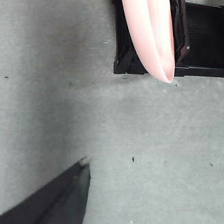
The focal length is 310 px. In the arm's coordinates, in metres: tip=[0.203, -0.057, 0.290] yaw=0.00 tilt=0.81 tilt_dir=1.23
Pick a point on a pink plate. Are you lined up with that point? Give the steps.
Pink plate: pixel (146, 2)
Where the gripper would land, going straight down: (83, 204)
Gap right in the picture ≈ 0.023 m
Gap up in the picture ≈ 0.164 m
Picture right, in the arm's axes = (cos(yaw), sin(yaw)) = (cos(0.00), sin(0.00)) = (1.000, 0.000)
Picture up, in the arm's axes = (-sin(yaw), cos(yaw)) = (0.000, 1.000)
Move = gap right × picture right + gap up × picture up = 0.023 × (1.000, 0.000) + 0.164 × (0.000, 1.000) = (0.023, 0.164) m
Goal = tip + move = (0.203, -0.057) + (0.023, 0.164) = (0.226, 0.107) m
Distance to move = √(0.023² + 0.164²) = 0.166 m
Lined up (within 0.02 m)? 0.166 ≥ 0.02, so no
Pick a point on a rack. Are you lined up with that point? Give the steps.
Rack: pixel (209, 42)
Where the gripper would land, going straight down: (83, 204)
Gap right in the picture ≈ 0.162 m
Gap up in the picture ≈ 0.230 m
Picture right, in the arm's axes = (cos(yaw), sin(yaw)) = (cos(0.00), sin(0.00)) = (1.000, 0.000)
Picture up, in the arm's axes = (-sin(yaw), cos(yaw)) = (0.000, 1.000)
Move = gap right × picture right + gap up × picture up = 0.162 × (1.000, 0.000) + 0.230 × (0.000, 1.000) = (0.162, 0.230) m
Goal = tip + move = (0.203, -0.057) + (0.162, 0.230) = (0.365, 0.173) m
Distance to move = √(0.162² + 0.230²) = 0.281 m
Lined up (within 0.02 m)? 0.281 ≥ 0.02, so no
